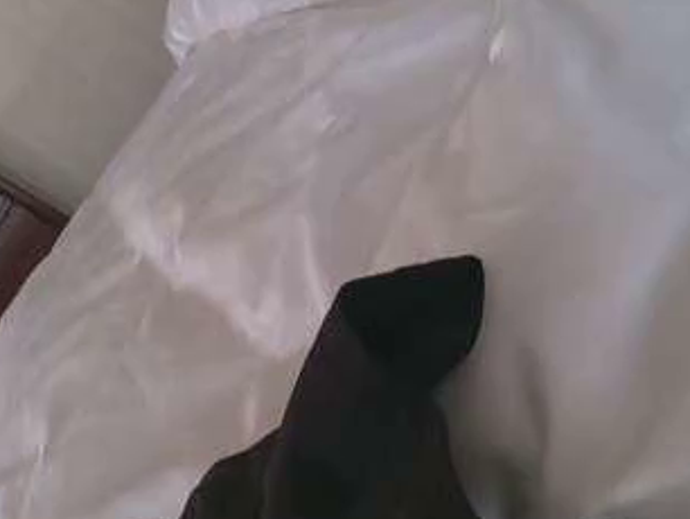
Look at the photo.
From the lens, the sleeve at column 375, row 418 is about 264 millimeters away.
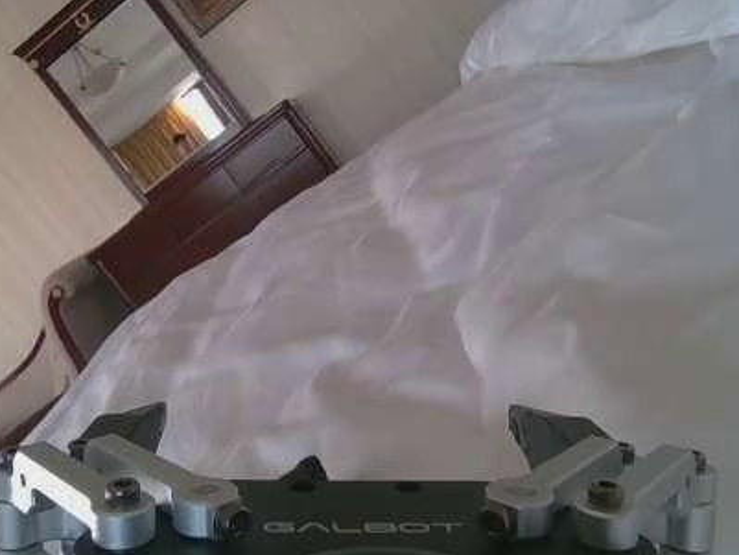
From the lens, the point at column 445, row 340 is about 414 millimeters away.
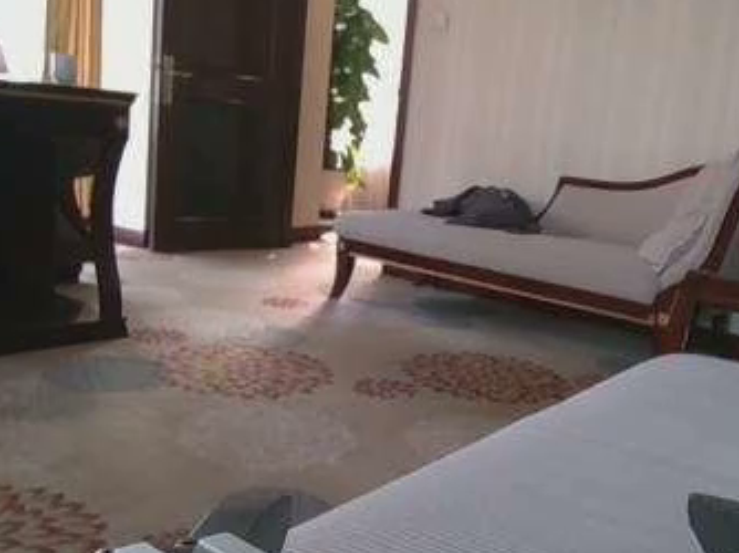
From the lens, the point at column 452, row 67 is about 4331 millimeters away.
